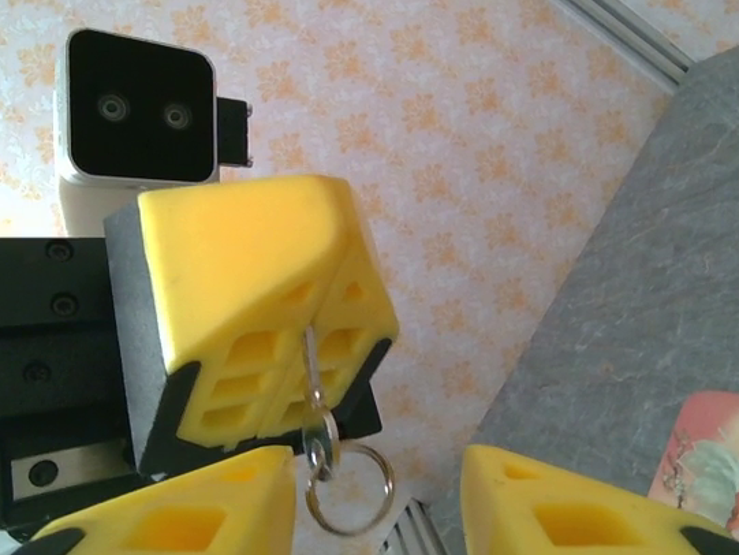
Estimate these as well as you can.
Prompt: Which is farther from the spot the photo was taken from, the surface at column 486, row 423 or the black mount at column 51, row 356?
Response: surface at column 486, row 423

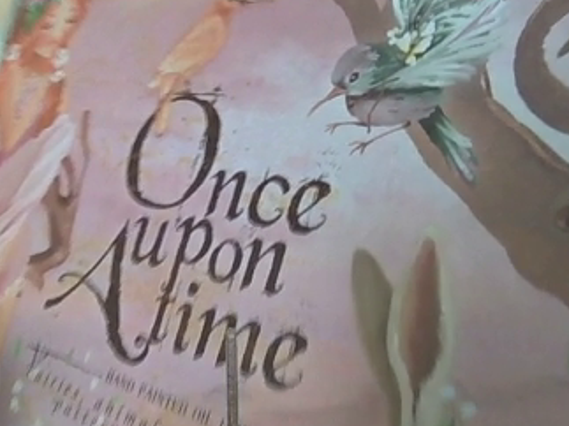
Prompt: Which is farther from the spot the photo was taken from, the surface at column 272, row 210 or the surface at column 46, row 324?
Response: surface at column 46, row 324

